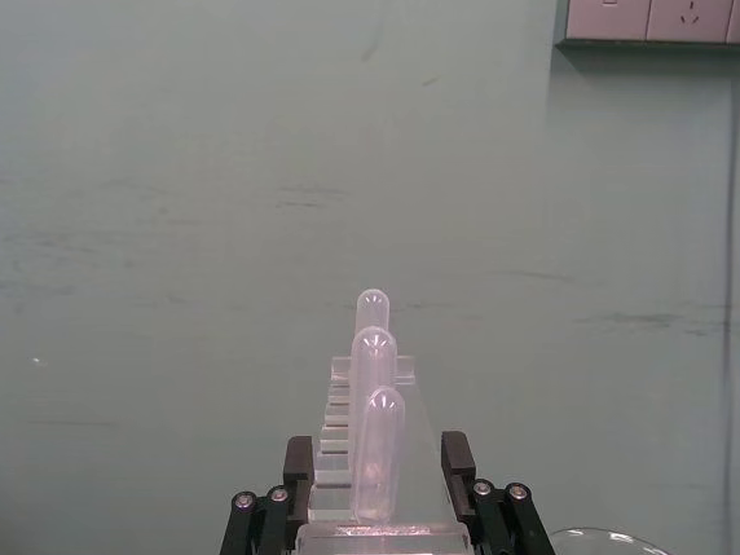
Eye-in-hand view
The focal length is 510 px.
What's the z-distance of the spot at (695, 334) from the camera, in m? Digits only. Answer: 0.641
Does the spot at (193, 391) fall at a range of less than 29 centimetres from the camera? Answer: No
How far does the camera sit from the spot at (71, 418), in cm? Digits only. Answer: 64.9
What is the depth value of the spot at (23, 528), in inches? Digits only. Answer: 26.9
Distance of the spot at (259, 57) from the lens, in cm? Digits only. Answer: 56.4
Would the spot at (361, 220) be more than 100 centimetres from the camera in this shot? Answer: No
